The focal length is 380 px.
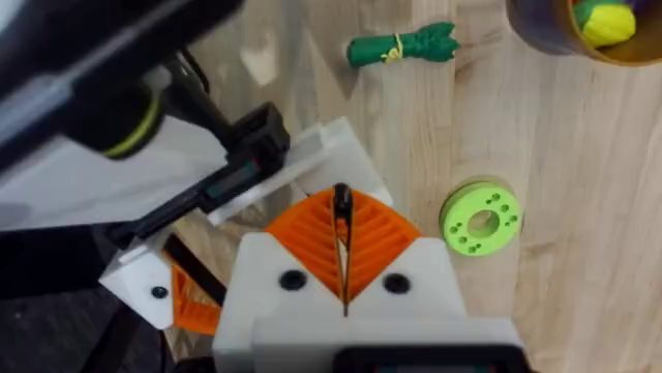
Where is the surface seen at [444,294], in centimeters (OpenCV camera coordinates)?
(3.8, 4.0, 13.3)

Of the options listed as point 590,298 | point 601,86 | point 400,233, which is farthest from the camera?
point 590,298

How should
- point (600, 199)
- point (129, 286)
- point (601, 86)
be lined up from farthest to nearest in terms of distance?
point (600, 199), point (601, 86), point (129, 286)

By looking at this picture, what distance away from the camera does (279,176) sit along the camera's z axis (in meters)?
0.188

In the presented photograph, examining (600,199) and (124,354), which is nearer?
(124,354)

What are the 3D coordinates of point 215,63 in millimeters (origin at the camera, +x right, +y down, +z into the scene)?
(-110, -108, 348)

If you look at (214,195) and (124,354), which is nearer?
(214,195)

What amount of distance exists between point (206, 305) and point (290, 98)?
0.202 m

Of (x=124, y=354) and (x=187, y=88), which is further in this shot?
(x=124, y=354)

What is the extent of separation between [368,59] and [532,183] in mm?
244

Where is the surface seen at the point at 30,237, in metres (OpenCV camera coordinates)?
(-1.013, 0.190, 1.255)

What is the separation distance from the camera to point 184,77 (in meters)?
0.190

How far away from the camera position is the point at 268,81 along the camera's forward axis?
0.359m

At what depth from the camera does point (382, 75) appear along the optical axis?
1.204ft

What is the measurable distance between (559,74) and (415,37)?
0.162m

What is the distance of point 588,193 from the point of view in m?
0.444

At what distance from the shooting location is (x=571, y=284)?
50.0 centimetres

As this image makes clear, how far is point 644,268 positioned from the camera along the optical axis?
501 mm

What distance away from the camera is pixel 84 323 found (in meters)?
1.442

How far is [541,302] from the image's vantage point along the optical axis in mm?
507

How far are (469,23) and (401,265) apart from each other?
0.961 ft

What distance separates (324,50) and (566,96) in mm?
257

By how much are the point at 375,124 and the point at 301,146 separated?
20.0 centimetres
